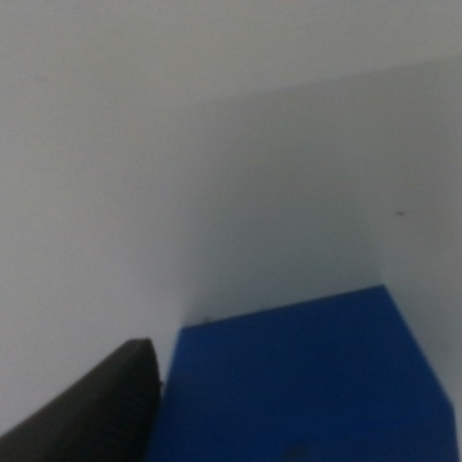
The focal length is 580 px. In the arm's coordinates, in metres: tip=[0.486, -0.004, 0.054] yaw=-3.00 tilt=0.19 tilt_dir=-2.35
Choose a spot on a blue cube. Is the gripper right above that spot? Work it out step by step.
Blue cube: at (297, 377)
Spot straight below the gripper: (336, 381)
Gap right in the picture ~ -0.008 m
Gap up in the picture ~ 0.001 m
Picture right, in the arm's axes = (cos(yaw), sin(yaw)) = (cos(-3.00), sin(-3.00)) = (-0.990, -0.141)
Picture up, in the arm's axes = (-sin(yaw), cos(yaw)) = (0.141, -0.990)
Move = gap right * picture right + gap up * picture up = -0.008 * (-0.990, -0.141) + 0.001 * (0.141, -0.990) = (0.008, 0.000) m
Goal = tip + move = (0.486, -0.004) + (0.008, 0.000) = (0.494, -0.004) m
Distance to move = sqrt(0.008**2 + 0.000**2) = 0.008 m
Lined up (within 0.02 m)? 0.008 < 0.02, so yes
